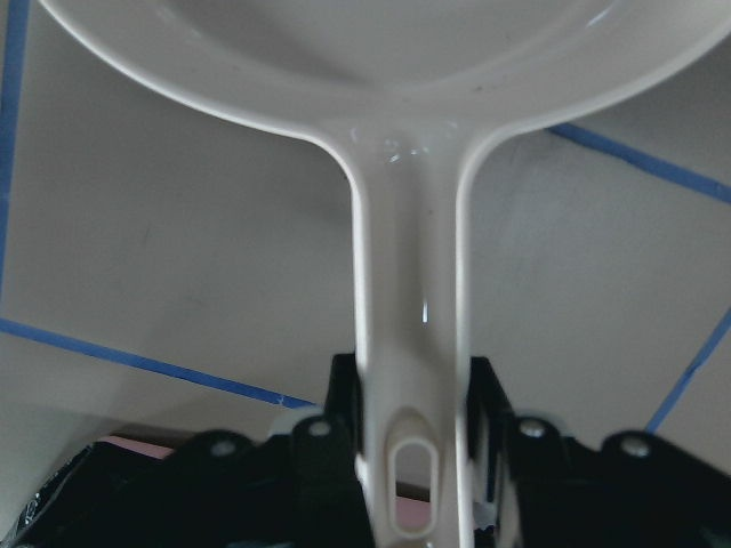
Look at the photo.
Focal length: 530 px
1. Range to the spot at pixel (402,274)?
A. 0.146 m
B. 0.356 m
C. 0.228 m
A
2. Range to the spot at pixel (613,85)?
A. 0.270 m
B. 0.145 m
B
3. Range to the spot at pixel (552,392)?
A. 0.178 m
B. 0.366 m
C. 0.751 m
B
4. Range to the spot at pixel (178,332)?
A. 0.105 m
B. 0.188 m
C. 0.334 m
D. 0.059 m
C
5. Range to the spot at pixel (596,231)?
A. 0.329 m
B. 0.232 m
A
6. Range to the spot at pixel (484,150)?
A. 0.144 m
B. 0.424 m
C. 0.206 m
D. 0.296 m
A
